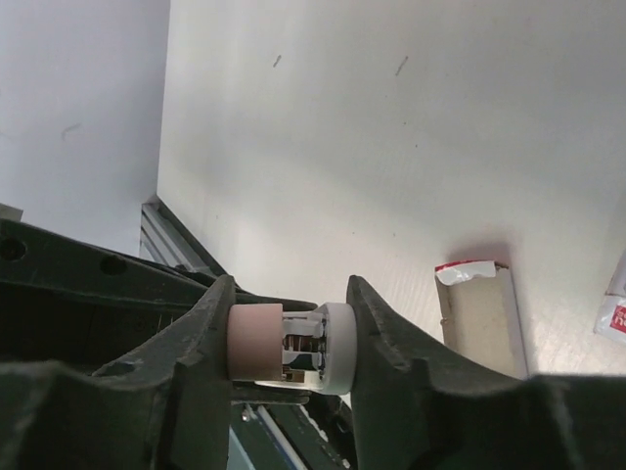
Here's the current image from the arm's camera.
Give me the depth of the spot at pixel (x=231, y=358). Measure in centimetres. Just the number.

11.5

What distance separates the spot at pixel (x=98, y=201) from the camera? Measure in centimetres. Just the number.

68.0

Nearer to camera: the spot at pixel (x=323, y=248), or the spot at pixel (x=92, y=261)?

spot at pixel (x=92, y=261)

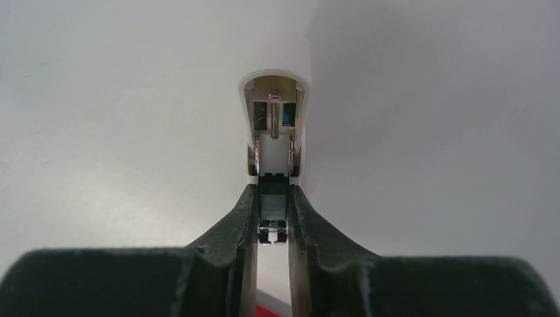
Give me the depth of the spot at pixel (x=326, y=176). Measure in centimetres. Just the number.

16.5

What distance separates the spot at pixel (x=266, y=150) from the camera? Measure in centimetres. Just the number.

13.0

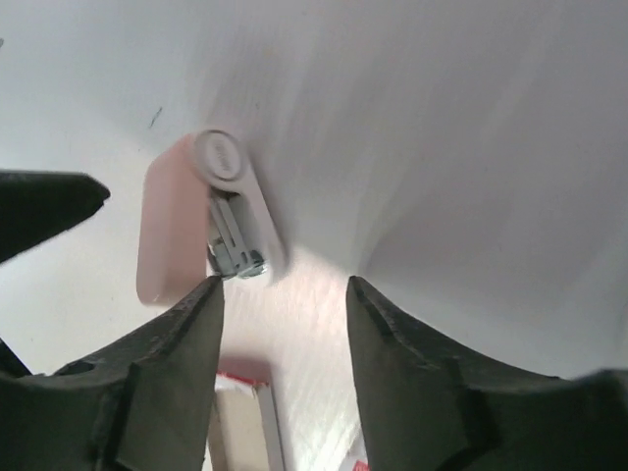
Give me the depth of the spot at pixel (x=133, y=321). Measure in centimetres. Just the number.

23.2

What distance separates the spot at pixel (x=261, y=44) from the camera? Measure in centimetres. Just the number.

15.9

